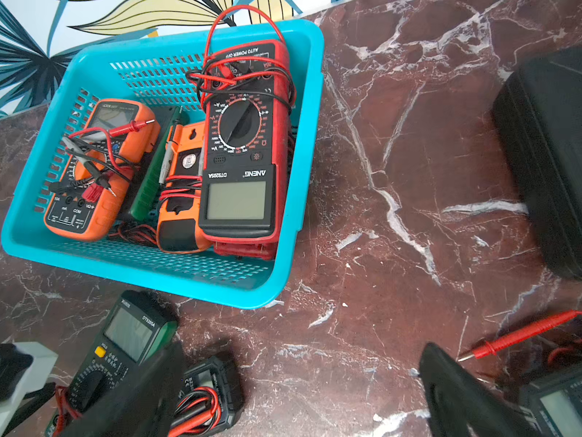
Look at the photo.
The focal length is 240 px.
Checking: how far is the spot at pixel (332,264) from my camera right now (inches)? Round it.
Around 11 in
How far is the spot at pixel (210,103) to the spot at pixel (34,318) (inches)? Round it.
Around 17 in
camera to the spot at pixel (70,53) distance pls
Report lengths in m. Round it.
Around 0.46 m
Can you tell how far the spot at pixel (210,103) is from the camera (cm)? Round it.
Around 25 cm
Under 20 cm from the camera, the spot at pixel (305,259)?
No
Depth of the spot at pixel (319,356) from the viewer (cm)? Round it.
Around 27 cm
